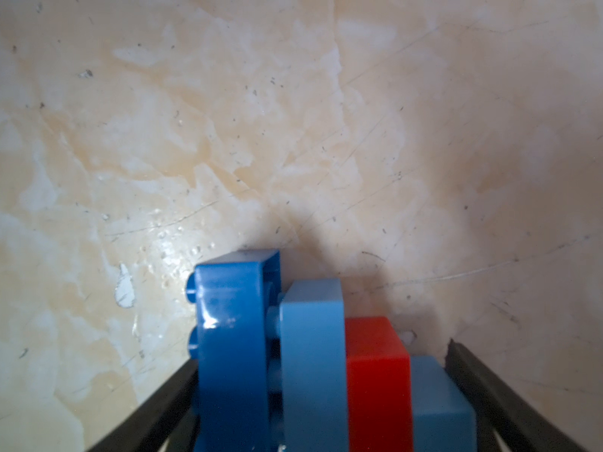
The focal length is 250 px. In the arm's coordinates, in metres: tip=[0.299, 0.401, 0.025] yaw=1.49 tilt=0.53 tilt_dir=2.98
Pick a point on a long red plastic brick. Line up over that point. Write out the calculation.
Long red plastic brick: at (378, 358)
Going straight down, the gripper lands at: (330, 367)
Error right in the picture ≈ 0.012 m
Error up in the picture ≈ 0.014 m
Picture right, in the arm's axes = (cos(yaw), sin(yaw)) = (cos(1.49), sin(1.49)) = (0.081, 0.997)
Picture up, in the arm's axes = (-sin(yaw), cos(yaw)) = (-0.997, 0.081)
Move = error right · picture right + error up · picture up = 0.012 · (0.081, 0.997) + 0.014 · (-0.997, 0.081) = (-0.013, 0.013) m
Goal = tip + move = (0.299, 0.401) + (-0.013, 0.013) = (0.286, 0.414) m
Distance to move = √((-0.013)² + 0.013²) = 0.018 m
Lined up before the move (within 0.02 m)? 0.018 < 0.02, so yes
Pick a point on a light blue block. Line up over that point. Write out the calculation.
Light blue block: at (310, 308)
Going straight down, the gripper lands at: (330, 367)
Error right in the picture ≈ -0.007 m
Error up in the picture ≈ 0.027 m
Picture right, in the arm's axes = (cos(yaw), sin(yaw)) = (cos(1.49), sin(1.49)) = (0.081, 0.997)
Picture up, in the arm's axes = (-sin(yaw), cos(yaw)) = (-0.997, 0.081)
Move = error right · picture right + error up · picture up = -0.007 · (0.081, 0.997) + 0.027 · (-0.997, 0.081) = (-0.027, -0.005) m
Goal = tip + move = (0.299, 0.401) + (-0.027, -0.005) = (0.272, 0.396) m
Distance to move = √((-0.027)² + (-0.005)²) = 0.027 m
Lined up before the move (within 0.02 m)? 0.027 ≥ 0.02, so no
